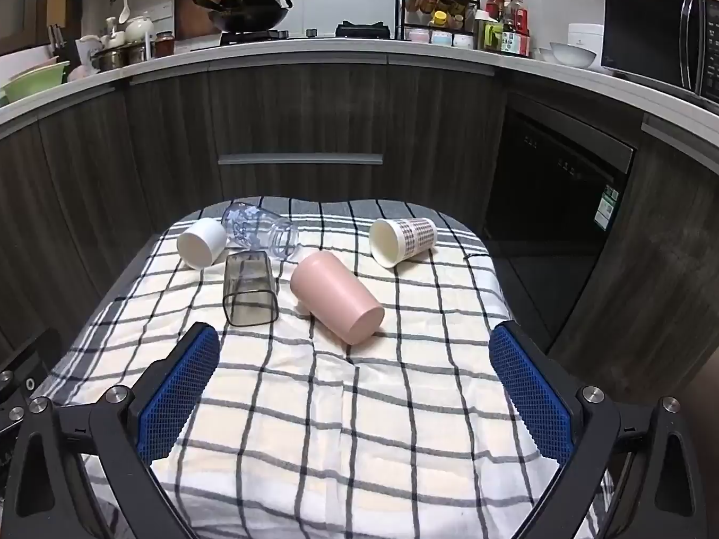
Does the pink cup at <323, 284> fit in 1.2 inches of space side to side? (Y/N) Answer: N
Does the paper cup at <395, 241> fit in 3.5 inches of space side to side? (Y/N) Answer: Y
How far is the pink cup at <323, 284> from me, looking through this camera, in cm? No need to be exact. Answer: Roughly 37 centimetres from the viewpoint.
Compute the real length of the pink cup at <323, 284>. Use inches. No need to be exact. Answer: Somewhere around 5 inches.
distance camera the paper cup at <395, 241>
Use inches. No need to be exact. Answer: About 19 inches.
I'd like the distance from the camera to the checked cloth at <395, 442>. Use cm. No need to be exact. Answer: Its depth is about 26 centimetres.
